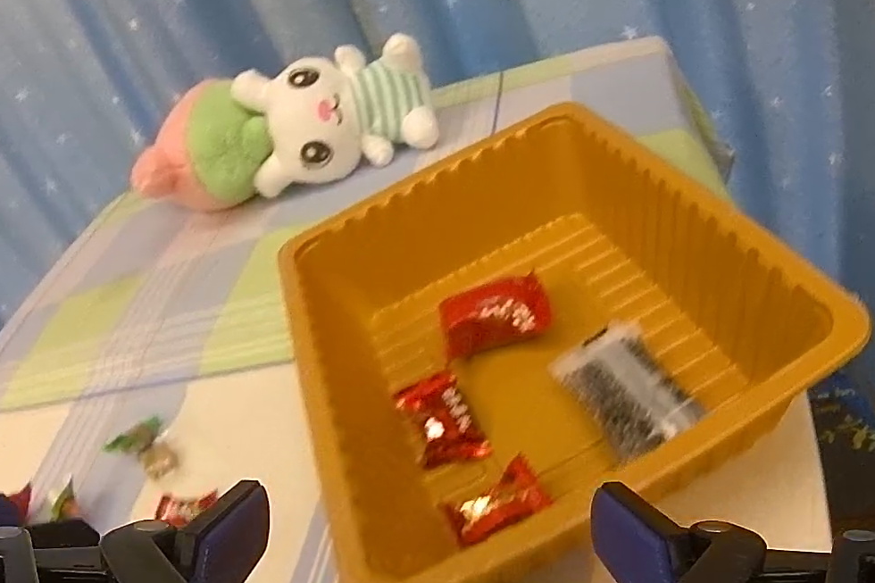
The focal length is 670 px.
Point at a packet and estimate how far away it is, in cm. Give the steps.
Position in the image: (500, 502)
Opposite edges: (456, 532), (537, 478)
Size in the image = sqrt((537 - 456)^2 + (532 - 478)^2) = 97 px
Actual size: about 4.2 cm
Distance = focal length * actual size / size in the image = 670 * 4.2 / 97 = 29.0 cm
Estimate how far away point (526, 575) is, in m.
0.265
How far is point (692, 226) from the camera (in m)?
0.301
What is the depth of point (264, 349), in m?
0.469
